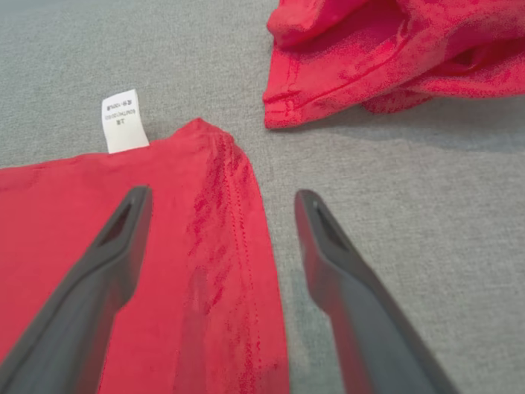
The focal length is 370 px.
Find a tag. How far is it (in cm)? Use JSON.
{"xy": [125, 134], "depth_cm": 20.7}
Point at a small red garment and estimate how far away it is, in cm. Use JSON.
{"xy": [482, 7], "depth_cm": 12.6}
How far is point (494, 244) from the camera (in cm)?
16.1
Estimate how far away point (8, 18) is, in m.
0.365
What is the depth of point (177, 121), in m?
0.226
